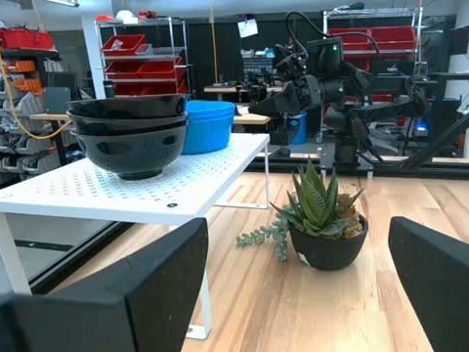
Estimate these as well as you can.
Q: Teleop check — nudging the hand 100 mm forward, would it still be short of the small potted green plant?
[A] No
[B] Yes
A: B
Q: Is the small potted green plant positioned to the left or right of the gripper in this frame?
[A] left
[B] right
A: B
Q: I want to know the distance between the gripper fingertips and the blue bowl at [208, 132].
[A] 180 mm
[B] 360 mm
A: B
